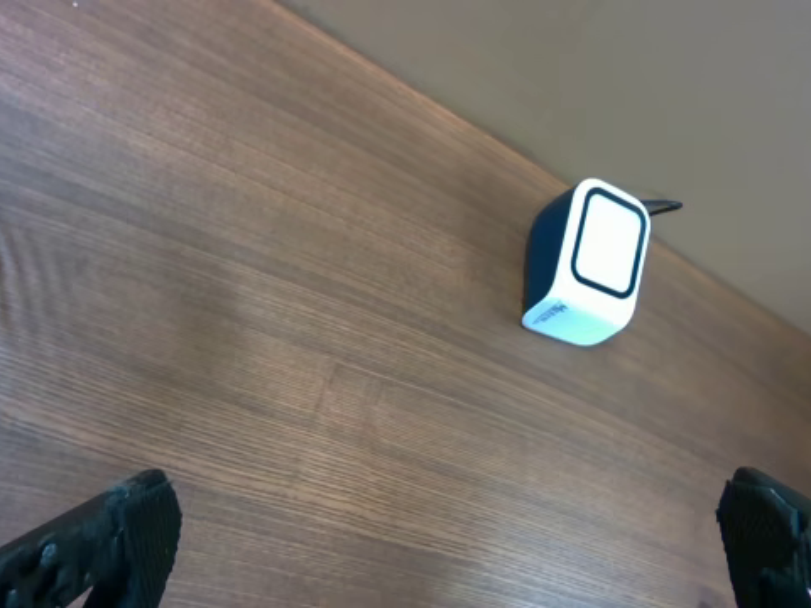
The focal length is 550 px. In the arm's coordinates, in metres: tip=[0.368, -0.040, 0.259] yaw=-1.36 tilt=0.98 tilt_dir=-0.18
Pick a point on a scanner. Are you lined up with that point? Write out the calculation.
Scanner: at (593, 262)
Spot straight below the gripper: (211, 531)
Gap right in the picture ≈ 0.251 m
Gap up in the picture ≈ 0.211 m
Picture right, in the arm's axes = (cos(yaw), sin(yaw)) = (cos(-1.36), sin(-1.36)) = (0.209, -0.978)
Picture up, in the arm's axes = (-sin(yaw), cos(yaw)) = (0.978, 0.209)
Move = gap right * picture right + gap up * picture up = 0.251 * (0.209, -0.978) + 0.211 * (0.978, 0.209) = (0.259, -0.201) m
Goal = tip + move = (0.368, -0.040) + (0.259, -0.201) = (0.627, -0.241) m
Distance to move = sqrt(0.259^2 + (-0.201)^2) = 0.328 m
Lined up (within 0.02 m)? 0.328 >= 0.02, so no
